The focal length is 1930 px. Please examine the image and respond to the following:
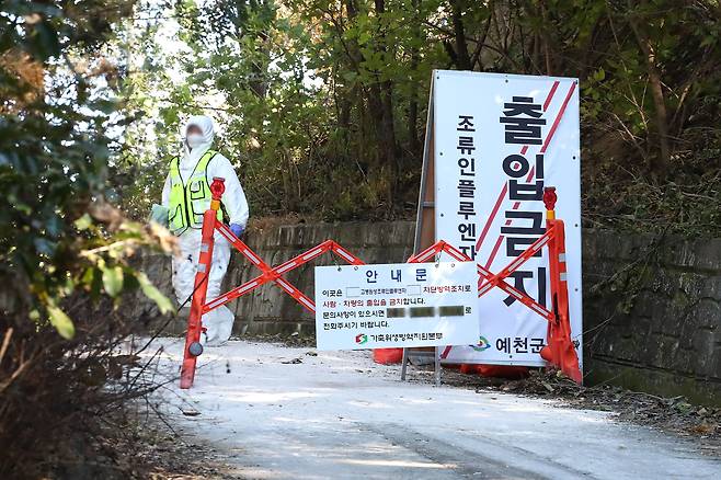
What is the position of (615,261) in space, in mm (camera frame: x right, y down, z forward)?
(2164, 182, 16390)

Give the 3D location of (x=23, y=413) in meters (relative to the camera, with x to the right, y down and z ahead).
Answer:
(-1.11, 0.57, 6.34)

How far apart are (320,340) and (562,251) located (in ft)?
7.05

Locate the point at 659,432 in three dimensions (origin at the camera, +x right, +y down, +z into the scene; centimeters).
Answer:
(188, 121, 1215)

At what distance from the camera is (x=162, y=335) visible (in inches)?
761

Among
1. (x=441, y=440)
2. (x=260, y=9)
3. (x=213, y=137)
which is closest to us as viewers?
(x=441, y=440)

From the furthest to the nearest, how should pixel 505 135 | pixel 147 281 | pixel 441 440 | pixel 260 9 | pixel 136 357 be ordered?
pixel 505 135
pixel 260 9
pixel 441 440
pixel 136 357
pixel 147 281

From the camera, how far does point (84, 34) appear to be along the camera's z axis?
773 centimetres

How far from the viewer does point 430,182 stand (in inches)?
662

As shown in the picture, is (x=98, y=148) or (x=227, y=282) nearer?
(x=98, y=148)

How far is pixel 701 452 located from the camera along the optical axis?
35.9 ft

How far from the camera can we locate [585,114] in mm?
19624

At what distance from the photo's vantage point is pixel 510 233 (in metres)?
15.9

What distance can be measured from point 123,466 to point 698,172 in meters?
11.2

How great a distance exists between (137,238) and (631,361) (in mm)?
10196

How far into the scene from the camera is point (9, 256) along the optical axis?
6.14 meters

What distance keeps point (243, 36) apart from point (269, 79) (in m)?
2.09

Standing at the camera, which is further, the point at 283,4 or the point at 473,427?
the point at 283,4

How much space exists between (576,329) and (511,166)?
147 cm

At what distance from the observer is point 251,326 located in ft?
87.3

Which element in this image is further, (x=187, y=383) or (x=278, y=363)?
(x=278, y=363)

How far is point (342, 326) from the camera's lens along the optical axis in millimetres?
15013

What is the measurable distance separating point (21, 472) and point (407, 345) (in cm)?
866
